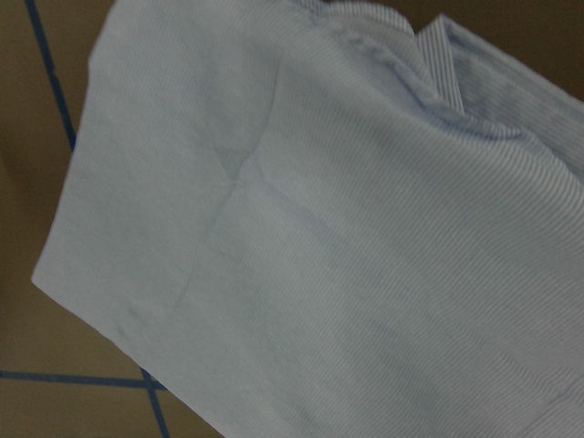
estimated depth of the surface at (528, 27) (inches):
9
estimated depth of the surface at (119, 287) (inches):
14
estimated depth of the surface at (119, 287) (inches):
14
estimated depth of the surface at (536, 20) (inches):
9
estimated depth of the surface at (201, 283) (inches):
13
